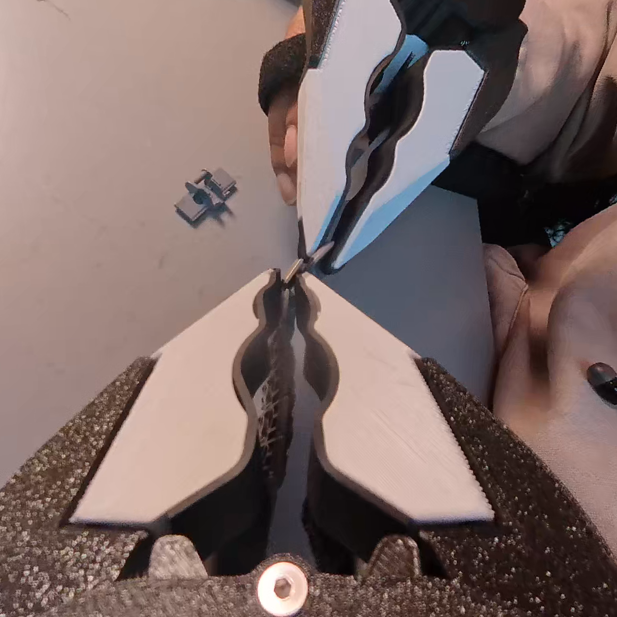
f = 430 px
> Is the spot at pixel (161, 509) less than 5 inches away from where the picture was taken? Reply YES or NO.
YES
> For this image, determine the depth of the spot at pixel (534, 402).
9.4 inches
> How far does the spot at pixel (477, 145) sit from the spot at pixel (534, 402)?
8.2 inches
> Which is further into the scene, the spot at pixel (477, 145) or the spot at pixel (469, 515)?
The spot at pixel (477, 145)
